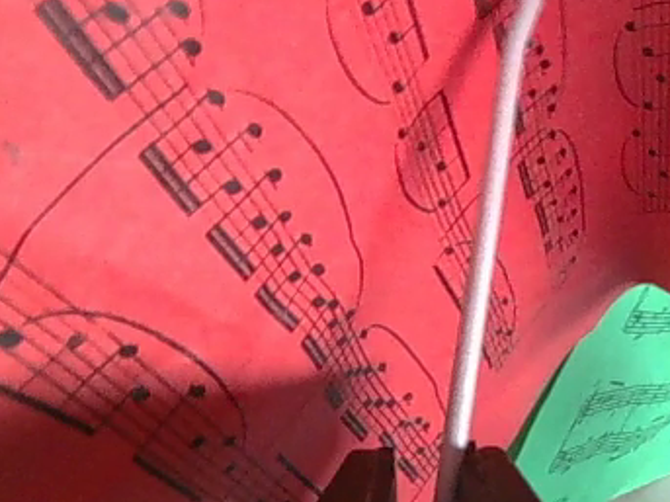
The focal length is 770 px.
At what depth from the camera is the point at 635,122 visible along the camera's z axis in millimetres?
108

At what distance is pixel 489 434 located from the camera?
13.8 centimetres

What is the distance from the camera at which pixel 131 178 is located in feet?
0.212

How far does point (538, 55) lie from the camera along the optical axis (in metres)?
0.095

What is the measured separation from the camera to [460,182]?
9.2 centimetres

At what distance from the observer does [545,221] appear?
11.0 centimetres

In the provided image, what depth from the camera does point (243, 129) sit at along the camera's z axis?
0.068 metres

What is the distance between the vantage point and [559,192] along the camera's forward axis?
4.24 inches
